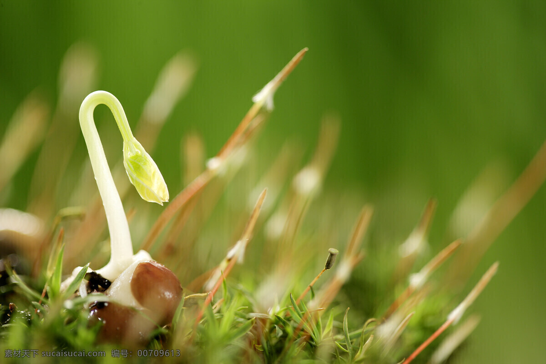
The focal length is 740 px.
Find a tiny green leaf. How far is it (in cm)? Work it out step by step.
Pixel: (144, 173)
Edge pixels: (125, 141), (162, 204)
Span in pixels = √((162 − 125)² + (204 − 141)²) = 73 px
Actual span ≈ 1.0 cm
Distance = focal length × actual span / span in pixels = 740 × 1.0 / 73 = 10.1 cm
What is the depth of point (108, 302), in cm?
9.5
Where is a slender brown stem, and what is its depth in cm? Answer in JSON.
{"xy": [309, 286], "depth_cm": 10.4}
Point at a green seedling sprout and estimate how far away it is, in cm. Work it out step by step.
Pixel: (107, 188)
Edge pixels: (107, 93), (130, 263)
Span in pixels = √((130 − 107)² + (263 − 93)²) = 172 px
Actual span ≈ 2.4 cm
Distance = focal length × actual span / span in pixels = 740 × 2.4 / 172 = 10.3 cm
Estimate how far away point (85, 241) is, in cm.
14.3
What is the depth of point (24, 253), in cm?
12.5
